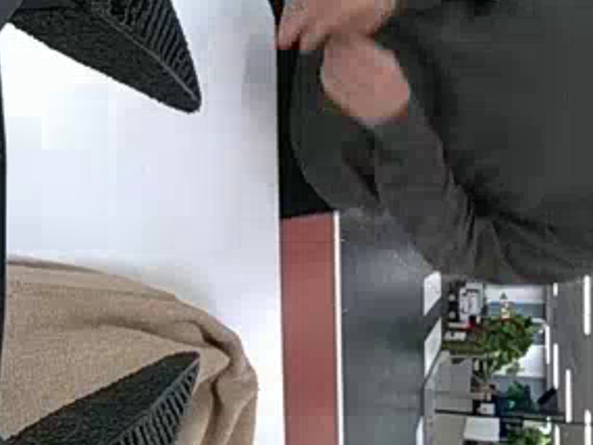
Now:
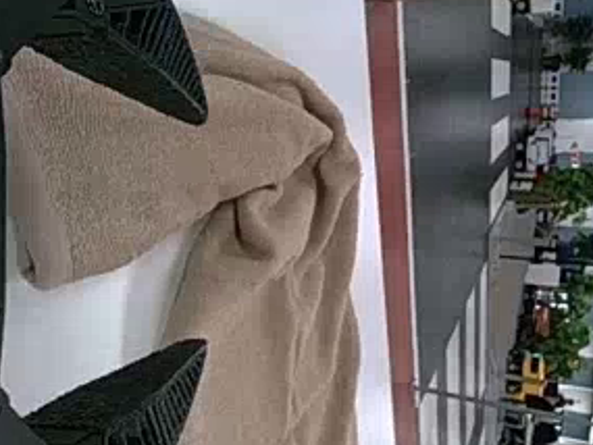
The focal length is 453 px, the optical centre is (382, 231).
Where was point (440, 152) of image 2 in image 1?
[371, 308]
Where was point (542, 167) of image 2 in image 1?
[474, 317]
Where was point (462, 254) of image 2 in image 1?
[397, 410]
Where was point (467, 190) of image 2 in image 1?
[400, 340]
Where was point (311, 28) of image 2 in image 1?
[223, 250]
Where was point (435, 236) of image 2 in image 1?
[368, 392]
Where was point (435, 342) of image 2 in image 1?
out of view
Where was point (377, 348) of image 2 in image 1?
out of view
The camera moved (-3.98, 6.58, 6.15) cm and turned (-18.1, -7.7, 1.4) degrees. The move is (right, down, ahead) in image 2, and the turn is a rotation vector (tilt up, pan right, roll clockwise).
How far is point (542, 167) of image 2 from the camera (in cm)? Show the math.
Match in image 1: (474, 317)
Lens distortion: small
Corrected for the turn = (474, 317) rotated by (18.1, 7.7, -1.4) degrees = (539, 170)
Shift in x = 539 − 542 = -3 px, too small to triangulate
Depth by eye ≈ 937.3 cm
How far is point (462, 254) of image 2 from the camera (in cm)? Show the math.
Match in image 1: (397, 410)
Lens distortion: small
Corrected for the turn = (397, 410) rotated by (18.1, 7.7, -1.4) degrees = (458, 258)
Shift in x = 458 − 462 = -4 px, too small to triangulate
Depth by eye ≈ 524.6 cm
